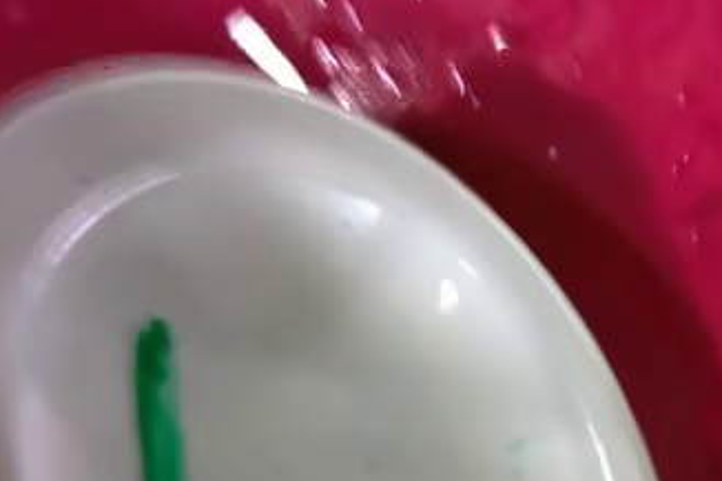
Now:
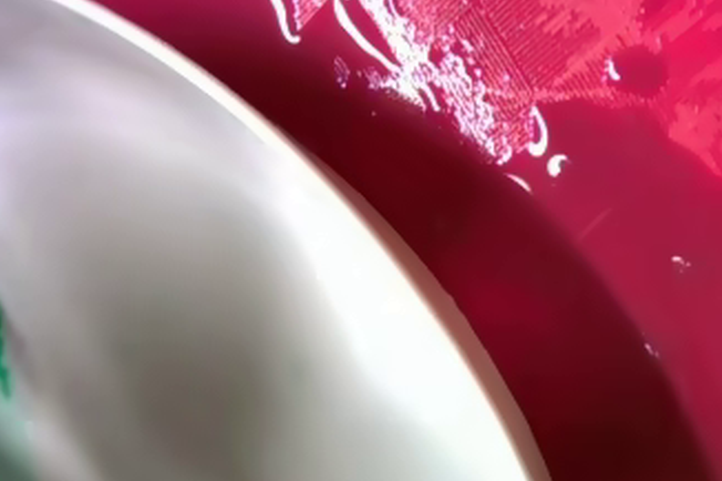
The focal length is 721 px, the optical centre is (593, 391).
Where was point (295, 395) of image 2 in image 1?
[315, 291]
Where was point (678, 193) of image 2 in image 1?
[550, 108]
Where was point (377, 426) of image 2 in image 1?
[373, 301]
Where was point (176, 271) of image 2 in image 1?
[227, 218]
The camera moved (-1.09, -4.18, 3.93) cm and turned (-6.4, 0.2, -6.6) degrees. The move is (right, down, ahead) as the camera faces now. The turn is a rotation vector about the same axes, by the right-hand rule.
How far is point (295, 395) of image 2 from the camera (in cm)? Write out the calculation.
Match in image 1: (315, 291)
Lens distortion: small
With the camera's turn undone = (315, 291) rotated by (6.4, -0.2, 6.6) degrees = (324, 175)
Disparity in y = 175 - 395 = -220 px
Pixels from centre = 175 - 391 = -216 px
Depth = (focal length * move down - pixels from centre * move ahead) / disparity = (721 * (-4.18) - (-216) * 3.93) / (-220) = (-3013.78 - (-848.88)) / (-220) = -2164.9 / (-220) = 9.8 cm
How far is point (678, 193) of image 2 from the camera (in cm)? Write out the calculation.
Match in image 1: (550, 108)
Lens distortion: small
With the camera's turn undone = (550, 108) rotated by (6.4, -0.2, 6.6) degrees = (584, 7)
Disparity in y = 7 - 193 = -186 px
Pixels from centre = 7 - 391 = -384 px
Depth = (focal length * move down - pixels from centre * move ahead) / disparity = (721 * (-4.18) - (-384) * 3.93) / (-186) = (-3013.78 - (-1509.12)) / (-186) = -1504.66 / (-186) = 8.1 cm
